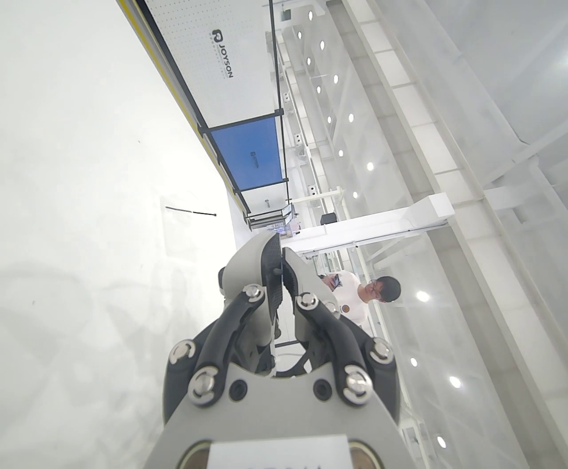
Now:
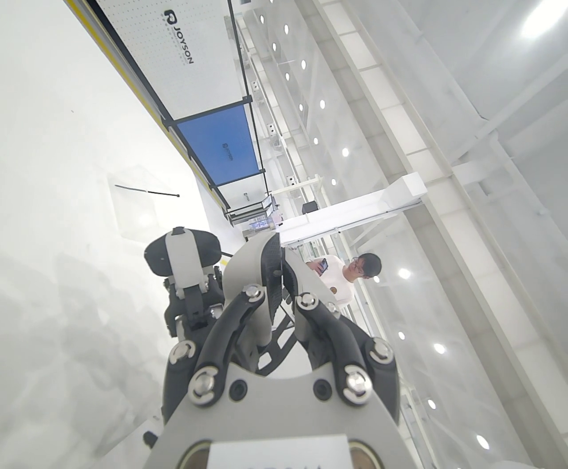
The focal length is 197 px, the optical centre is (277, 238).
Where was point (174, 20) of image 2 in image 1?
[220, 39]
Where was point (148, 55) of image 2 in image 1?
[192, 69]
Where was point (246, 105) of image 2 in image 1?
[277, 117]
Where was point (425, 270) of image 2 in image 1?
[446, 296]
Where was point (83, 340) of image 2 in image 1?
[138, 355]
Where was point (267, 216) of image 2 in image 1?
[285, 224]
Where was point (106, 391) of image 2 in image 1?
[151, 403]
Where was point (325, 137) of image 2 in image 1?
[350, 149]
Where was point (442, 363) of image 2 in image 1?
[456, 397]
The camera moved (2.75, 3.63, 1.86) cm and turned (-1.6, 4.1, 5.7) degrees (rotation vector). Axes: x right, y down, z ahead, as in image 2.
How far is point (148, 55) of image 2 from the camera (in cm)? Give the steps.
In image 1: (192, 69)
Lens distortion: small
With the camera's turn undone = (192, 69) rotated by (1.6, -4.1, -5.7) degrees = (154, 63)
Disparity in y = 63 - 55 = 8 px, too small to triangulate
Depth: about 142.3 cm
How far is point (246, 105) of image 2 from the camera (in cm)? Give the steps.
In image 1: (277, 117)
Lens distortion: small
With the camera's turn undone = (277, 117) rotated by (1.6, -4.1, -5.7) degrees = (250, 110)
Disparity in y = 110 - 105 = 5 px, too small to triangulate
Depth: about 192.5 cm
